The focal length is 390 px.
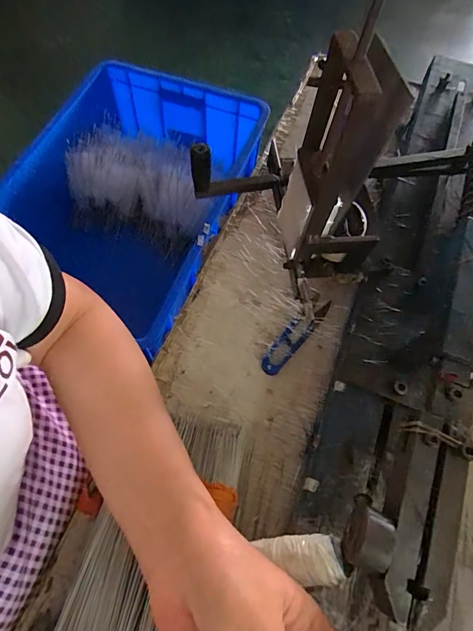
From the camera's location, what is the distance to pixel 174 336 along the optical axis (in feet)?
1.420

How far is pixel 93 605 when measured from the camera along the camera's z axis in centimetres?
30.5

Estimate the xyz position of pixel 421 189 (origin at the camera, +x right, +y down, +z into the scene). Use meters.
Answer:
(0.234, -0.162, 0.498)

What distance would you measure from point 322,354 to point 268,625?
10.72 inches

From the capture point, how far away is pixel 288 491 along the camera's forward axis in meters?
0.381

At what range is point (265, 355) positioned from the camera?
16.85 inches

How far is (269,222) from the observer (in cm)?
50.7

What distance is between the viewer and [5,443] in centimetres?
23.5

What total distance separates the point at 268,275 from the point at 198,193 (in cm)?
12.9

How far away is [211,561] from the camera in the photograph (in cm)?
21.8

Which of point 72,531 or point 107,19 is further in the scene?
point 107,19

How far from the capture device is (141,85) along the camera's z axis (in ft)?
2.772

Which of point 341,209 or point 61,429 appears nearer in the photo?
point 341,209

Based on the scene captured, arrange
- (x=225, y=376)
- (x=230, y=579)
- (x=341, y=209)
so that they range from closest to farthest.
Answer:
(x=230, y=579), (x=341, y=209), (x=225, y=376)

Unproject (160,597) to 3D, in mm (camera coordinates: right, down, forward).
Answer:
(-43, 157, 222)

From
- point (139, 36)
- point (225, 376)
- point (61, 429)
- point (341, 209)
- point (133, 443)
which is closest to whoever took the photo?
point (133, 443)

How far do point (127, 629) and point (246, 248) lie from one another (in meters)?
0.384

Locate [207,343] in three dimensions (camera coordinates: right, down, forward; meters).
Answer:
(-0.033, 0.030, 0.435)

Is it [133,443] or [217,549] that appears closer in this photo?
[217,549]

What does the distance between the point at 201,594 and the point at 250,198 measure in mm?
435

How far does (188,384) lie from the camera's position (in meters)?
0.416

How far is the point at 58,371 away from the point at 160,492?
0.126 meters

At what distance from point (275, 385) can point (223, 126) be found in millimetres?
669
